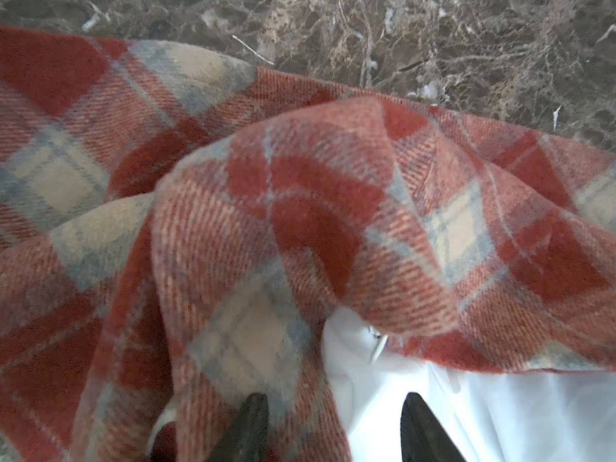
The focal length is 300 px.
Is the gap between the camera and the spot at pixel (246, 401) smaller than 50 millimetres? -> No.
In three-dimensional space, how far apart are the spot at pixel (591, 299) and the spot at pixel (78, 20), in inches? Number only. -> 12
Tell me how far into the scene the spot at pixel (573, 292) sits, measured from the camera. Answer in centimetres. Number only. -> 14
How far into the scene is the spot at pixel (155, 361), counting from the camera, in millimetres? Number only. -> 95
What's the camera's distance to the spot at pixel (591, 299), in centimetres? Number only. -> 13
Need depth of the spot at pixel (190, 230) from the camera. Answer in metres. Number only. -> 0.08
